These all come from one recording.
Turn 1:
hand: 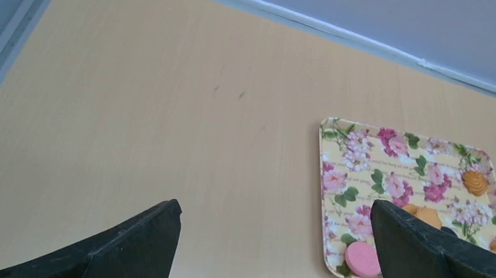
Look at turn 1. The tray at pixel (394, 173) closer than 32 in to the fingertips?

Yes.

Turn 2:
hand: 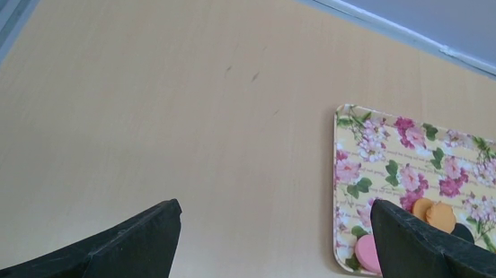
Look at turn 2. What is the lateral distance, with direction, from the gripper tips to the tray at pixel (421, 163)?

Relative to the jaws, the side-to-side position of the tray at pixel (421, 163) is 7.4 in right.

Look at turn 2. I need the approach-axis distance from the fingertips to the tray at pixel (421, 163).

Along the tool axis, the tray at pixel (421, 163) sits beyond the tool tip by 8.8 in.

